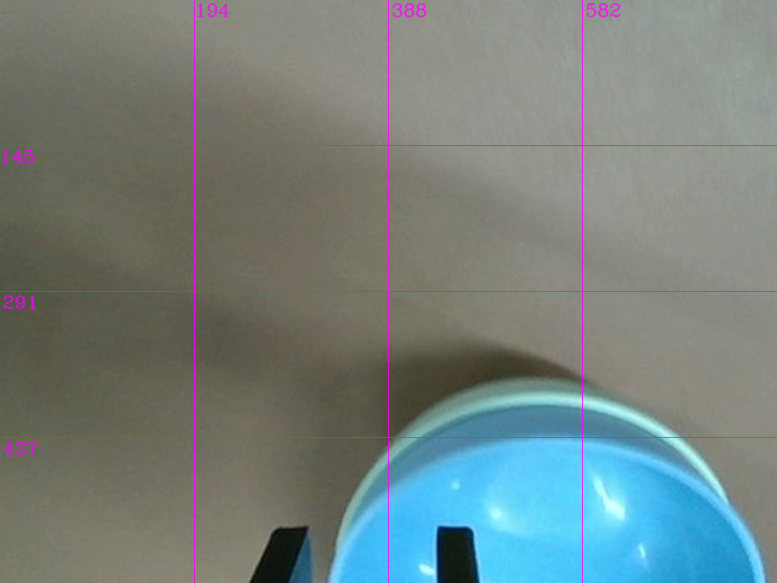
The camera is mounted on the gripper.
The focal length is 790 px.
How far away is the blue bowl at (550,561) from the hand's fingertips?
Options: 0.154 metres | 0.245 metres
0.154 metres
